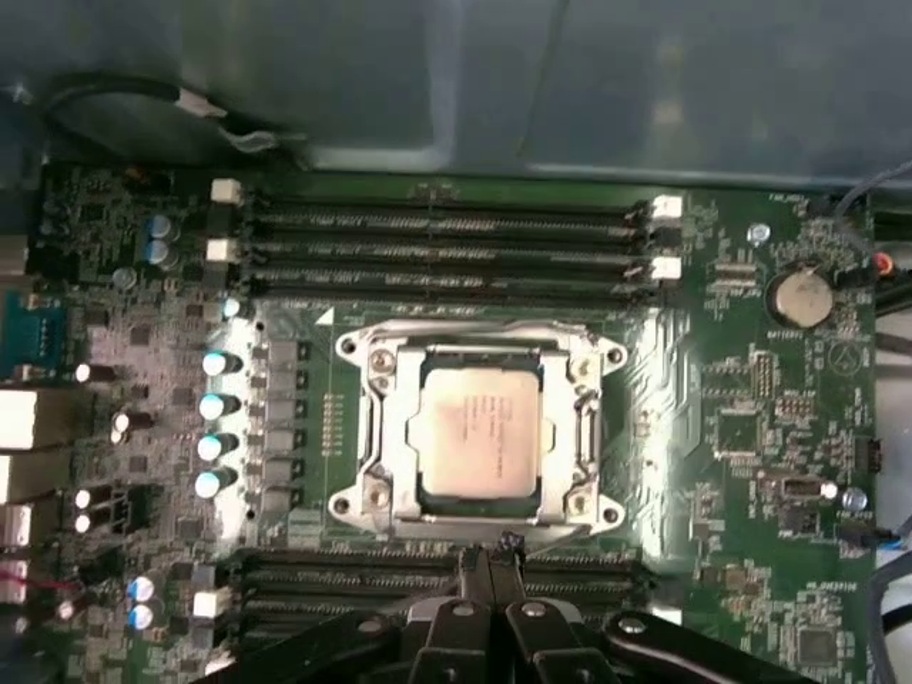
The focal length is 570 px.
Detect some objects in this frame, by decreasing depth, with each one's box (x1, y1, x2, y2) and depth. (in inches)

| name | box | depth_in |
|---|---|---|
| green motherboard | [27, 167, 879, 683] | 8.0 |
| black RAM slot | [252, 252, 651, 284] | 8.0 |
| metal CPU socket bracket | [328, 319, 628, 543] | 7.8 |
| cylindrical capacitor | [145, 214, 180, 242] | 7.7 |
| cylindrical capacitor | [145, 239, 180, 269] | 7.7 |
| silver CPU processor | [328, 319, 628, 543] | 7.6 |
| cylindrical capacitor | [202, 351, 242, 378] | 7.6 |
| cylindrical capacitor | [198, 393, 241, 420] | 7.6 |
| black cable | [865, 516, 912, 684] | 7.6 |
| cylindrical capacitor | [197, 433, 239, 462] | 7.6 |
| cylindrical capacitor | [194, 467, 238, 499] | 7.5 |
| black cable | [834, 160, 912, 256] | 7.4 |
| cylindrical capacitor | [74, 363, 117, 383] | 7.4 |
| cylindrical capacitor | [127, 576, 155, 603] | 7.4 |
| cylindrical capacitor | [113, 410, 154, 433] | 7.4 |
| cylindrical capacitor | [127, 604, 154, 631] | 7.4 |
| cylindrical capacitor | [74, 506, 113, 534] | 7.4 |
| cylindrical capacitor | [74, 484, 113, 510] | 7.4 |
| black cable | [37, 73, 269, 162] | 5.7 |

